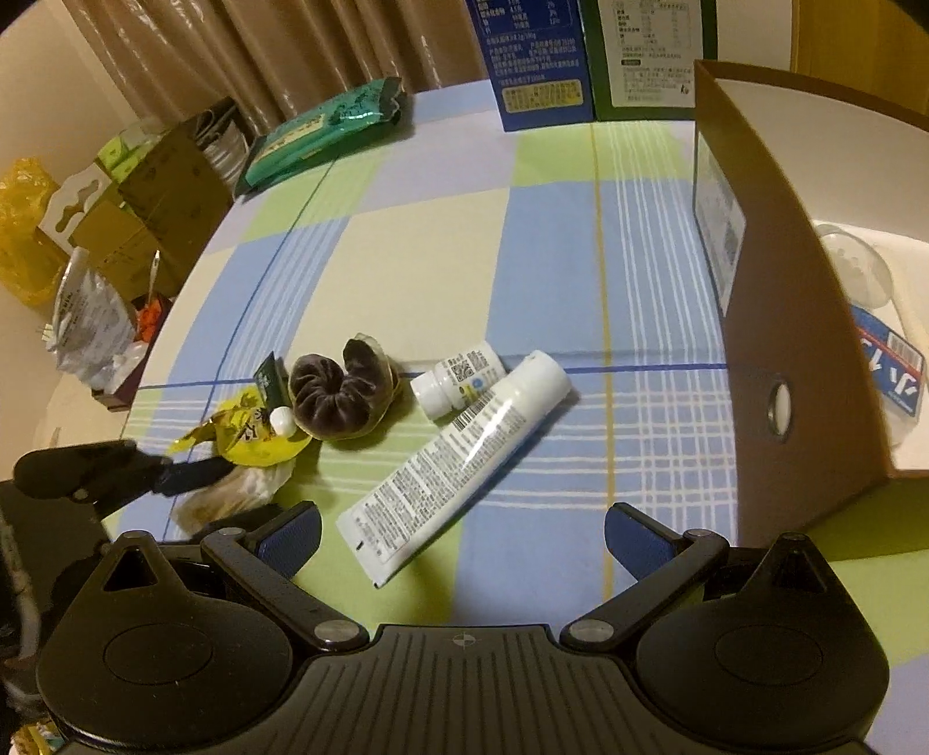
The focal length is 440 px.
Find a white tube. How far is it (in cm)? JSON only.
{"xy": [458, 458], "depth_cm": 20.3}
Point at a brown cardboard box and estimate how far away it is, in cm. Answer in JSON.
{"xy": [800, 290], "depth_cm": 10.4}
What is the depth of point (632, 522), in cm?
10.4
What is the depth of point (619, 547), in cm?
11.1
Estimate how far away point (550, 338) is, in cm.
24.1
